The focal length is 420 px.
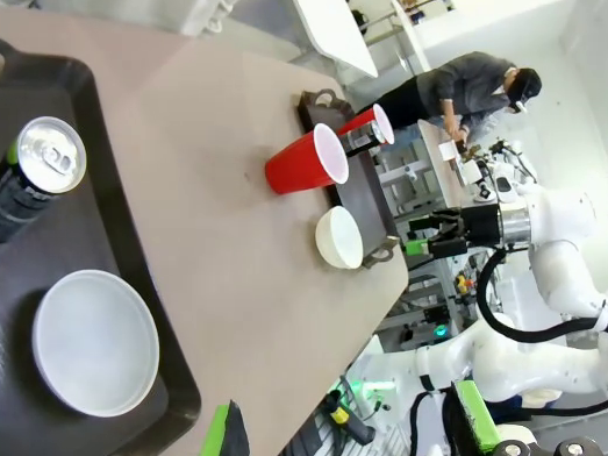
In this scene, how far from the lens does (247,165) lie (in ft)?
2.10

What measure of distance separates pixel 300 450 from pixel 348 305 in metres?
0.32

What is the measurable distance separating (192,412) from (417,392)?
0.68 meters

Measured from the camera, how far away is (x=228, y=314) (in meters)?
0.52

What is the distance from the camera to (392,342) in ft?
8.46

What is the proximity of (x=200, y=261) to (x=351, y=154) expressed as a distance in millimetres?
486

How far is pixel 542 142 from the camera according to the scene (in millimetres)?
3876

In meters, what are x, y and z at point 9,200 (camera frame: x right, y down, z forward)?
(-0.193, -0.020, 0.229)

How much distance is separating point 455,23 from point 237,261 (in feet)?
13.51

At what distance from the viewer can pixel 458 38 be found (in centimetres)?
375.1

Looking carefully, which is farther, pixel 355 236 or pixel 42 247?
pixel 355 236

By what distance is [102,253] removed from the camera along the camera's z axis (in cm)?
38.5

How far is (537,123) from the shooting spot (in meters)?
3.85

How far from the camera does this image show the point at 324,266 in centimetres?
77.1

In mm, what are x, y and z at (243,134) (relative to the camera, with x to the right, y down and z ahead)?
(-96, -149, 657)

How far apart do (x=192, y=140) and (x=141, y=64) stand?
12.5cm

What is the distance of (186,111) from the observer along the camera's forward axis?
55.3 centimetres

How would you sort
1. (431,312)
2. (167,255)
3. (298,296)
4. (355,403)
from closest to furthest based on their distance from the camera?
(167,255), (298,296), (355,403), (431,312)

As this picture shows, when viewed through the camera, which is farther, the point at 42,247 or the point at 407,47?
the point at 407,47

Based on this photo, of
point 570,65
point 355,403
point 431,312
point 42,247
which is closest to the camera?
point 42,247

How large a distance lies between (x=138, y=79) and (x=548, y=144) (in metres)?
4.37

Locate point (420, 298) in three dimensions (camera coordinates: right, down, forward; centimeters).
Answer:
(73.8, 44.4, 258.2)

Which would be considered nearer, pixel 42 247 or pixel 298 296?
pixel 42 247
